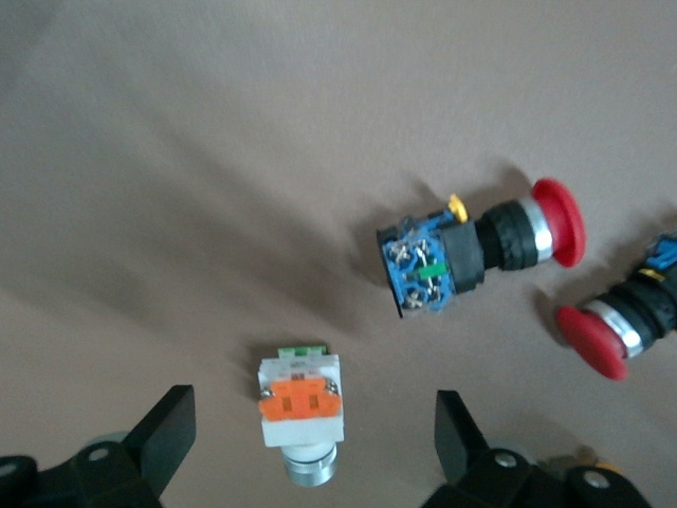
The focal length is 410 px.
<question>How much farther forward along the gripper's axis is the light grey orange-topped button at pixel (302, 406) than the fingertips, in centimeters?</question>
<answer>1.1</answer>
